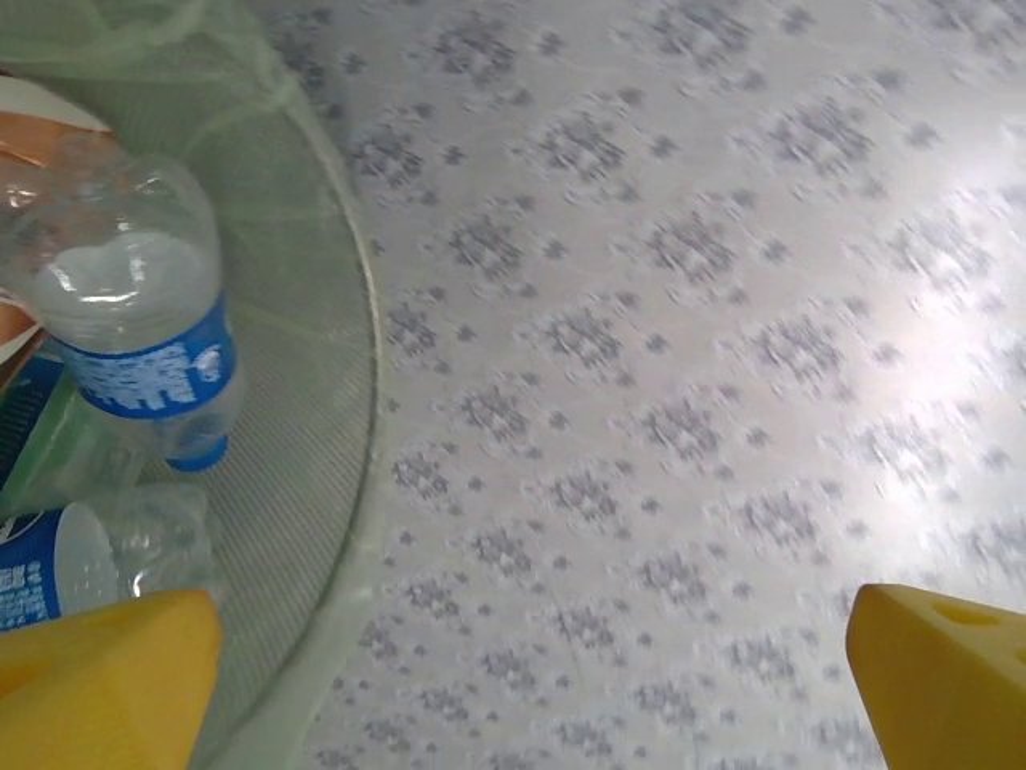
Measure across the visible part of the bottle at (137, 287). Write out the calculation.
Actual span ≈ 11.5 cm
Opposite edges: (51, 167), (234, 421)
Apparent span = √((234 − 51)² + (421 − 167)²) = 313 px
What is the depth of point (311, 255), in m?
0.295
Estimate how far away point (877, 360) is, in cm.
36.0
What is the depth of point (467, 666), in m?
0.540
